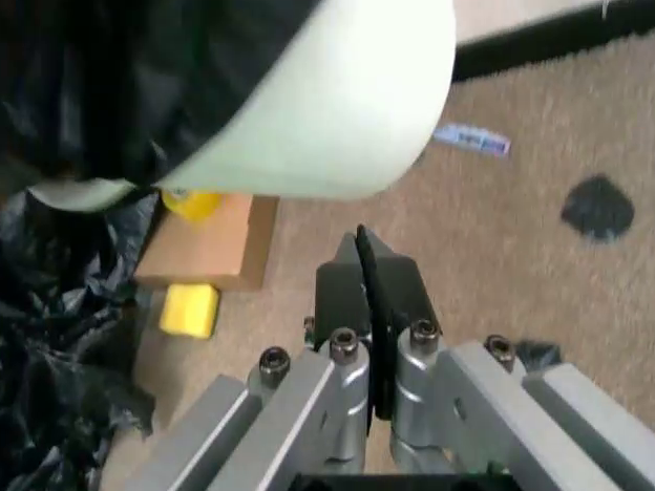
In camera coordinates, point column 531, row 141 has a depth of 0.457 m.
The photo places point column 637, row 213 at a depth of 0.379 m.
Point column 129, row 254 is at a depth of 0.623 m.
The distance between the lens and point column 544, row 142 is 0.450 m.
Point column 505, row 267 has a depth from the camera of 0.422 m.
The range from the camera to point column 524, row 312 is 0.396 m.
The scene depth at point column 555, row 337 is 0.374 m.
